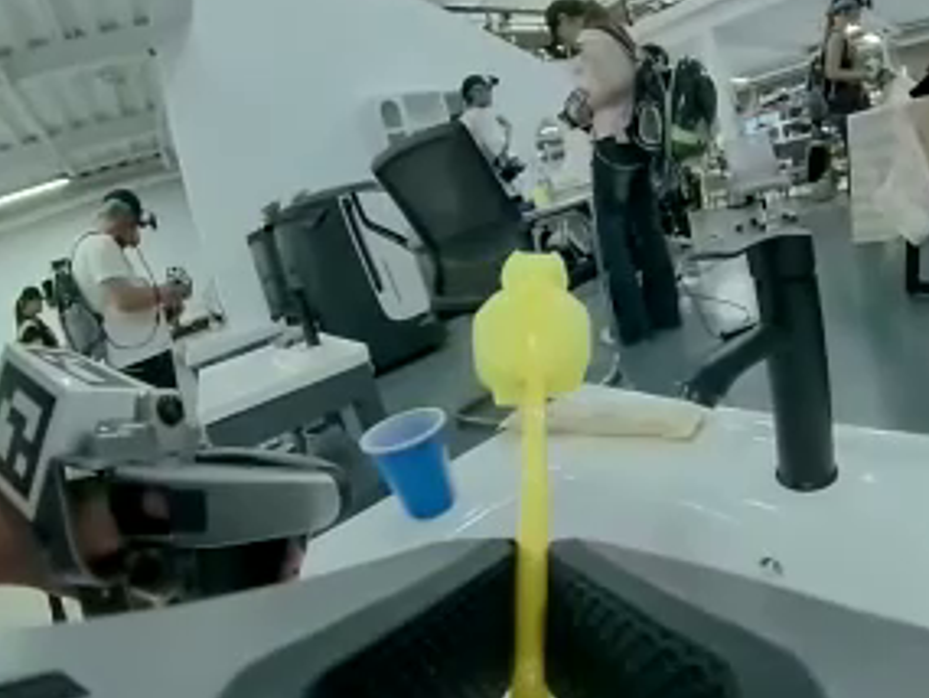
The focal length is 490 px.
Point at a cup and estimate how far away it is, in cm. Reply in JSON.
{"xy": [409, 445], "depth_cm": 38.2}
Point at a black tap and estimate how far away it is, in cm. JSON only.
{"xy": [783, 340], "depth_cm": 28.5}
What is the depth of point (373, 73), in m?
3.522
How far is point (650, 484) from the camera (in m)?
0.381
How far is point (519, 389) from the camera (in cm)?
14.1
